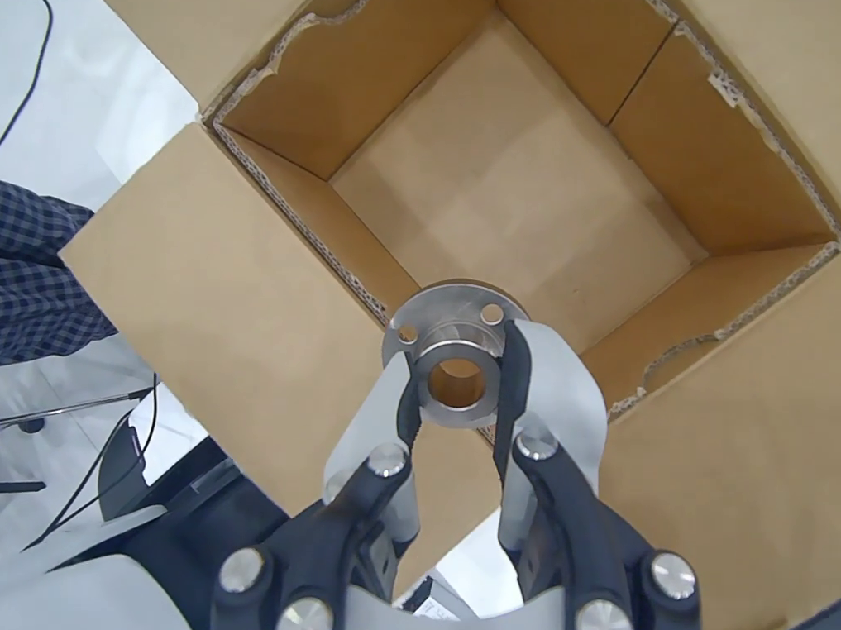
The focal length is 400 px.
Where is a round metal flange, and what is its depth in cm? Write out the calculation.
Location: (449, 328)
Edges: (426, 419), (470, 281)
Size in the image = √((470 - 426)² + (419 - 281)²) = 145 px
Physical size ≈ 4.8 cm
Distance from the camera = focal length · physical size / size in the image = 400 · 4.8 / 145 = 13.2 cm
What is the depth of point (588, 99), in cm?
32.2
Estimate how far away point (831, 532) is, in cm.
15.7
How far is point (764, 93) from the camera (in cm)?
18.7
